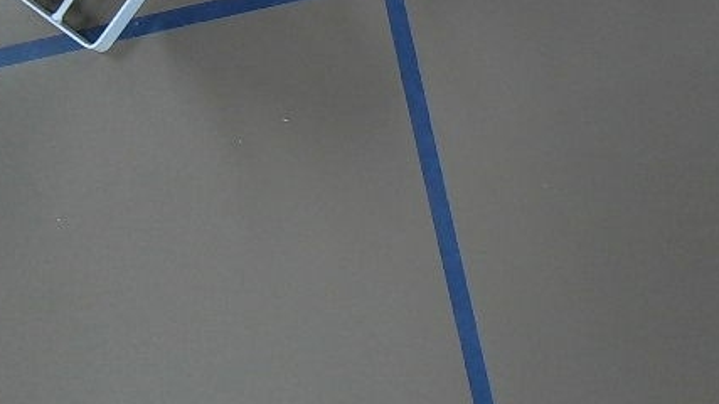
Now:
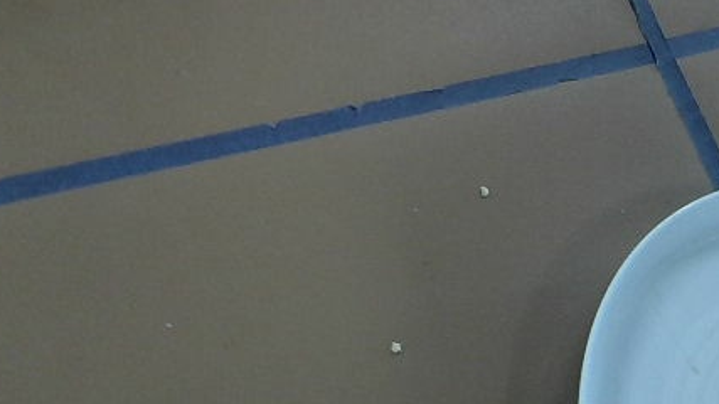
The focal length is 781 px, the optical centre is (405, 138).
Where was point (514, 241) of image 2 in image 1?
out of view
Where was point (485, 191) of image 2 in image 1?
out of view
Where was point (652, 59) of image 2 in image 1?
out of view
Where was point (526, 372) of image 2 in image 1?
out of view
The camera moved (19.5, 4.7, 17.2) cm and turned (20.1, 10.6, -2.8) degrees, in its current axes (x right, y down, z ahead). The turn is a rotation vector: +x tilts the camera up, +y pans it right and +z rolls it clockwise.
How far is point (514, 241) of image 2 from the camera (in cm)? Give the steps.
Same point in image 1: out of view, so can't triangulate
Depth by eye ≈ 28.4 cm
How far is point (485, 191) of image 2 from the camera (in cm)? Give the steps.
Same point in image 1: out of view, so can't triangulate
Depth by eye ≈ 29.0 cm
